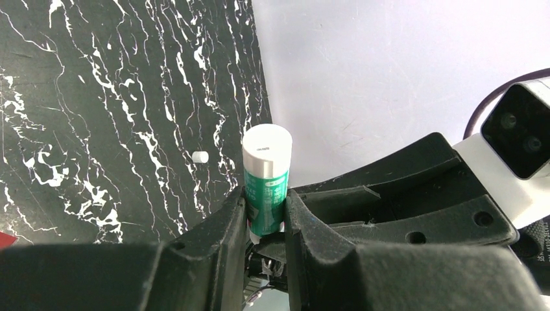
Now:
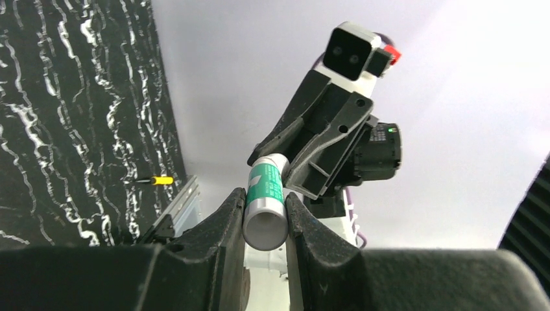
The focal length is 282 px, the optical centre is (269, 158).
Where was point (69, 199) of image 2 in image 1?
[180, 215]
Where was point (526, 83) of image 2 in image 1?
out of view
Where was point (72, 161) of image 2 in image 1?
[184, 179]
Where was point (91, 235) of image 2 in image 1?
hidden
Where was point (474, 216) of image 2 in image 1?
out of view
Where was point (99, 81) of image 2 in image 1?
[208, 103]
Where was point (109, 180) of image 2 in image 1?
[214, 196]
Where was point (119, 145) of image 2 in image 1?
[223, 162]
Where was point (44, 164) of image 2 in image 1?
[162, 183]
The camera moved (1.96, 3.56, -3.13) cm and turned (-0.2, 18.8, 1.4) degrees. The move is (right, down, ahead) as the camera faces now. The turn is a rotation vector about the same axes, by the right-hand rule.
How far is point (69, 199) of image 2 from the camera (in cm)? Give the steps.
In image 1: (180, 215)
Lens distortion: small
Without the rotation = (180, 215) rotated by (0.2, -18.8, -1.4) degrees = (64, 228)
Disparity in y = 228 − 199 = 29 px
Pixels from centre = 228 − 158 = 70 px
Depth = (focal length × move down − pixels from centre × move ahead) ÷ disparity = (282 × 3.56 − 70 × (-3.13)) ÷ 29 = (1003.92 − (-219.1)) ÷ 29 = 1223.02 ÷ 29 = 42.2 cm
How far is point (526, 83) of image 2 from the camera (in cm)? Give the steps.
In image 1: out of view, so can't triangulate
Depth by eye ≈ 63.1 cm
